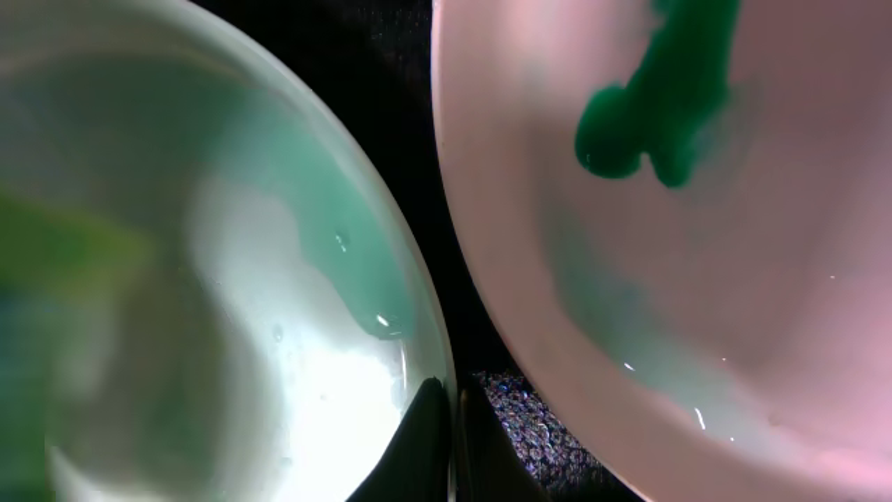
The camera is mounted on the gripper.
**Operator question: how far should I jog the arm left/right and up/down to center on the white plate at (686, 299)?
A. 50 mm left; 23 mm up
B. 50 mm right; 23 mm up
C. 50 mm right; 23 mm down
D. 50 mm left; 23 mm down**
B

